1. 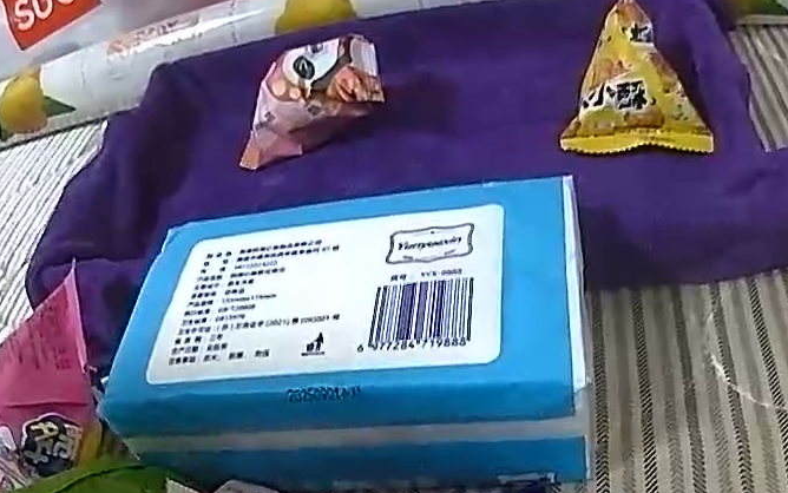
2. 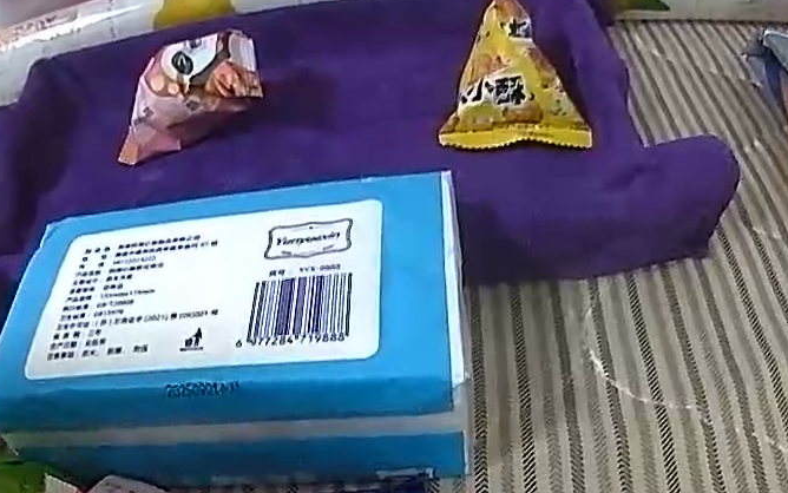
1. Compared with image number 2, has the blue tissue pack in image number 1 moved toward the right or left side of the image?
right
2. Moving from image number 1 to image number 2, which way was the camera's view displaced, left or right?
right
